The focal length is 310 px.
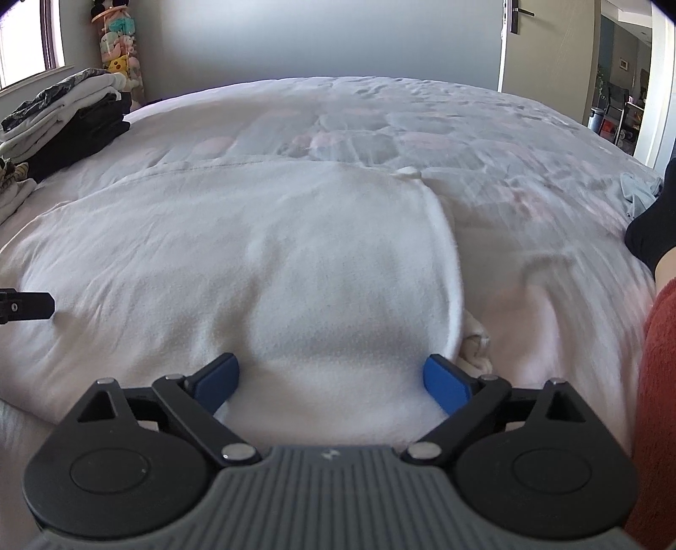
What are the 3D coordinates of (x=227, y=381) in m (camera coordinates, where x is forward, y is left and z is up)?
(0.123, 0.044, -0.040)

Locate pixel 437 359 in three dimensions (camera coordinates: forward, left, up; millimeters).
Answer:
(128, -45, -32)

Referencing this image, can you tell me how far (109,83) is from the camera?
1.756ft

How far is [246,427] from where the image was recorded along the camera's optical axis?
12.6 cm

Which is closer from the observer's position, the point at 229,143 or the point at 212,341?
the point at 212,341

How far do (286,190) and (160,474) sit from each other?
0.26m

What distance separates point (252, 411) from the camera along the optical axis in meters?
0.13

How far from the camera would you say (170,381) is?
0.08 metres

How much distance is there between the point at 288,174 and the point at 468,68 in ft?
6.27

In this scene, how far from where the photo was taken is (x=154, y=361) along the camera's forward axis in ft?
0.49

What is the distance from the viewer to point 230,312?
0.577ft

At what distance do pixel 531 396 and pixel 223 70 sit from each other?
221.0 centimetres

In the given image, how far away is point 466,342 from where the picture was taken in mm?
156

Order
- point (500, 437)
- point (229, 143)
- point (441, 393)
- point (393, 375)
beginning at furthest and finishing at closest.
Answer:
point (229, 143) > point (393, 375) > point (441, 393) > point (500, 437)

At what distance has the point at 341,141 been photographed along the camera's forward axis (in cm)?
39.6

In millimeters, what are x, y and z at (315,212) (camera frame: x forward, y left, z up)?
(248, 13, 58)

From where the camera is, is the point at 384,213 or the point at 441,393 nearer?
the point at 441,393

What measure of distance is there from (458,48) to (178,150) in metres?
1.86

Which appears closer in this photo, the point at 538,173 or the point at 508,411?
the point at 508,411

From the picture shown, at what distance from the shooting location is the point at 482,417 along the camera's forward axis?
67mm

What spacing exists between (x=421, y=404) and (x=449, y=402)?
0.03m

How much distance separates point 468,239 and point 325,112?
0.43 metres

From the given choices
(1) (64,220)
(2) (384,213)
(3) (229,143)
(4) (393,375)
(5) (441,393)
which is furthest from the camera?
(3) (229,143)
